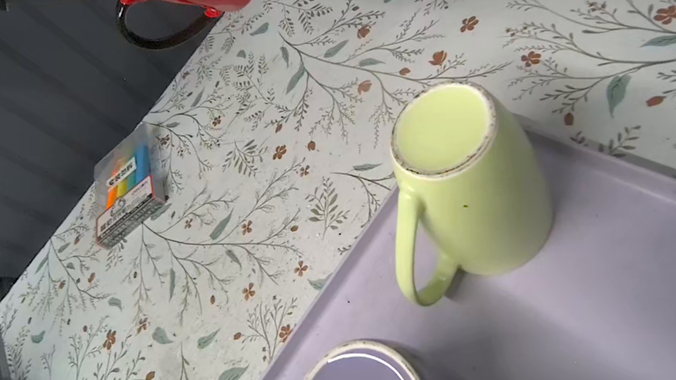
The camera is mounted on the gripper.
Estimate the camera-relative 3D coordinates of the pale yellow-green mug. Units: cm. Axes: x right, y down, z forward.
[6.2, -1.0, 21.8]

